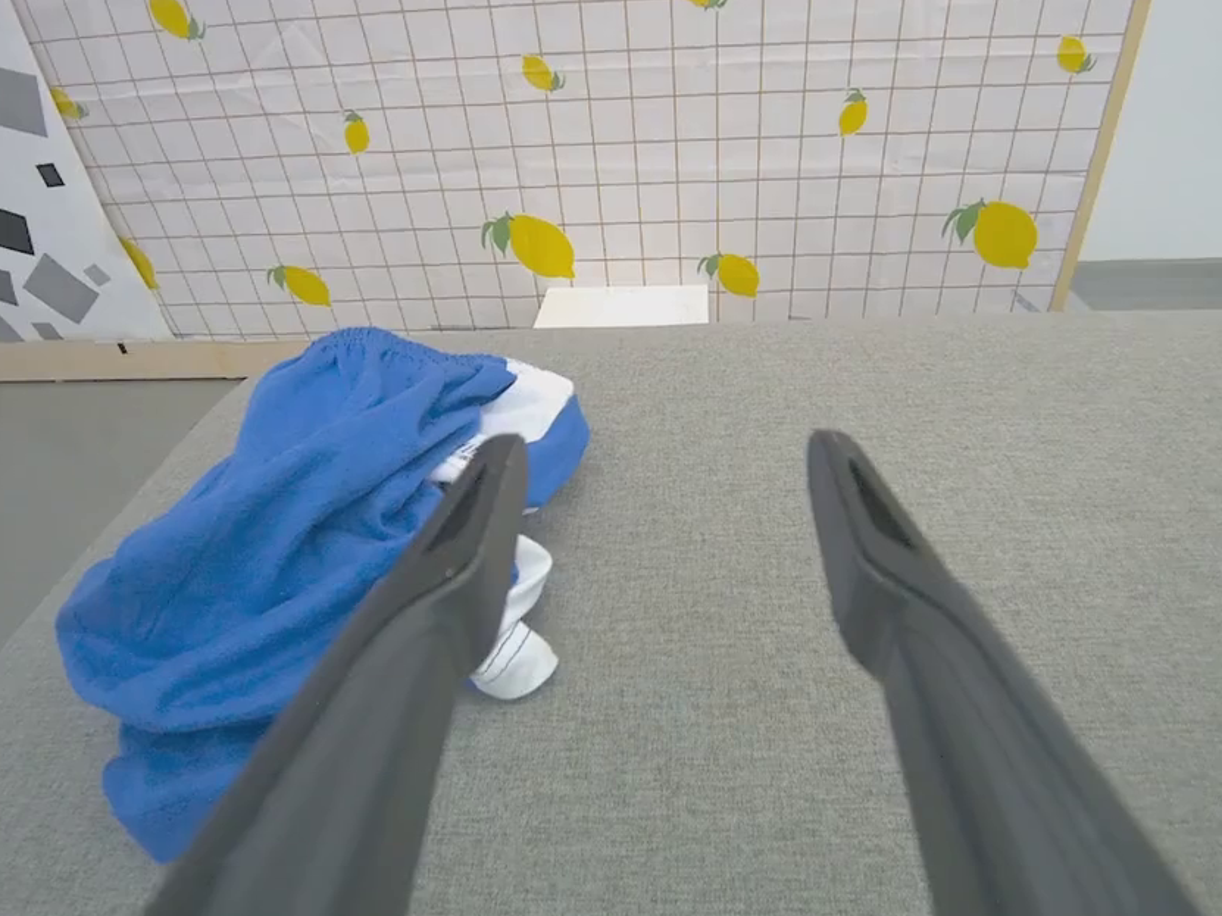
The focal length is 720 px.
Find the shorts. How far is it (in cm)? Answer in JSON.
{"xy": [287, 565], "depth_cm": 22.9}
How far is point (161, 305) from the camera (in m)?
1.029
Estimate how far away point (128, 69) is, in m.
0.830
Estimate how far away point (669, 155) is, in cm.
86.1
